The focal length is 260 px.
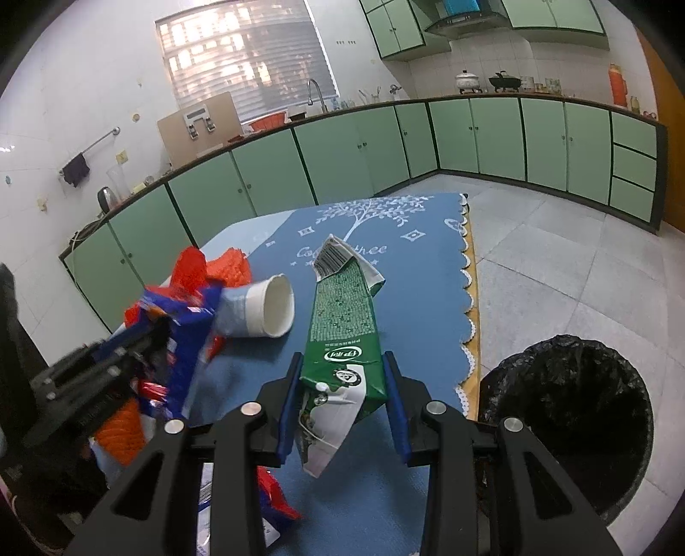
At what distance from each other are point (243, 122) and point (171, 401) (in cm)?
229.5

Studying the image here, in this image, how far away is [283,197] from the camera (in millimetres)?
1673

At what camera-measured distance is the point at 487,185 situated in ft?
6.034

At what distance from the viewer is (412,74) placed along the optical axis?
226.6 cm

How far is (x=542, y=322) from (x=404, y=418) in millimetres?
934

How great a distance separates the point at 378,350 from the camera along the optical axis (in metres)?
0.118

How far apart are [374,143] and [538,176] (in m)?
1.348

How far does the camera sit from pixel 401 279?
26.3cm

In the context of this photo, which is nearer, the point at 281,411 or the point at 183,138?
the point at 281,411

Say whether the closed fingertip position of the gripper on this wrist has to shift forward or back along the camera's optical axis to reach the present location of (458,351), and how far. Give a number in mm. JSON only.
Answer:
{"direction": "forward", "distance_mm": 52}

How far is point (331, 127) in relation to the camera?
161.2 centimetres

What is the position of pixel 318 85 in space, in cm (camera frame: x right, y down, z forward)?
(-21.9, -183.3, 180.2)

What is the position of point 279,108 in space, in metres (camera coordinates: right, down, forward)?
(-0.548, -1.592, 1.836)

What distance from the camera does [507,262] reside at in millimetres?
1022

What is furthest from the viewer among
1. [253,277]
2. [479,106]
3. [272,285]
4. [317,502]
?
[479,106]

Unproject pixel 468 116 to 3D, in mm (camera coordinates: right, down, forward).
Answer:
(1064, -1490, 1686)

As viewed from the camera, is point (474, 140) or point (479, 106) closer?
point (479, 106)

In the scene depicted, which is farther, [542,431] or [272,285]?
[542,431]

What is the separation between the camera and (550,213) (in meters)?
1.264

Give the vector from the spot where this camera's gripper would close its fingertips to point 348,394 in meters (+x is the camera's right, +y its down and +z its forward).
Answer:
(0.001, 0.003, -0.033)

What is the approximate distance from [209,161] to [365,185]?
1.183m

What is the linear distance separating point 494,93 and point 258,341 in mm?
2321

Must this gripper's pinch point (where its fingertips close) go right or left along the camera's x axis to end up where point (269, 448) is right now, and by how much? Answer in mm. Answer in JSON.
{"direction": "left", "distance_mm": 22}

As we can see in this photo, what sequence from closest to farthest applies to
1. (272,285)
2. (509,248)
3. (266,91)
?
(272,285) < (509,248) < (266,91)

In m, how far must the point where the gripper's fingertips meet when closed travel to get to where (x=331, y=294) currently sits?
0.045

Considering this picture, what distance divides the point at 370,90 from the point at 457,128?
39.20 inches

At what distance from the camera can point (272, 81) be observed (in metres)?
1.679
